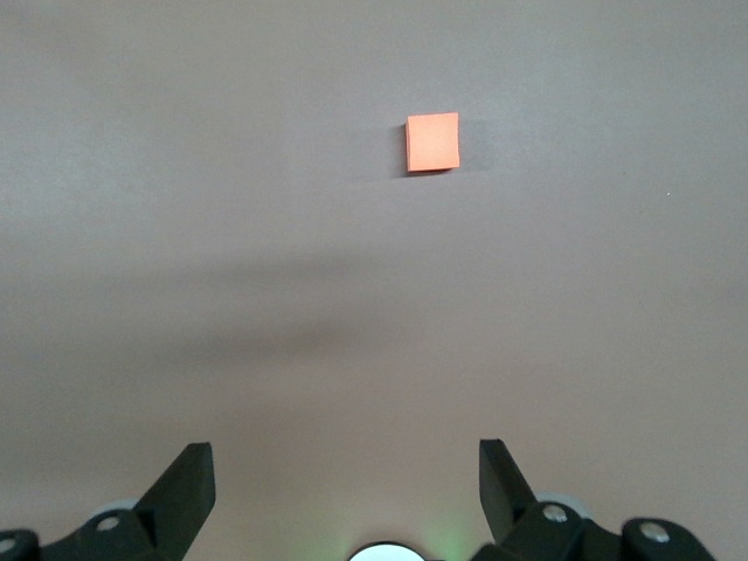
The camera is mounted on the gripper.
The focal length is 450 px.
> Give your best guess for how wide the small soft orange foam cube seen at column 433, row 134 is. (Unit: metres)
I'd say 0.060 m.
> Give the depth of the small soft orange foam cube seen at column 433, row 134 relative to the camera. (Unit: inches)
21.4 in from the camera.
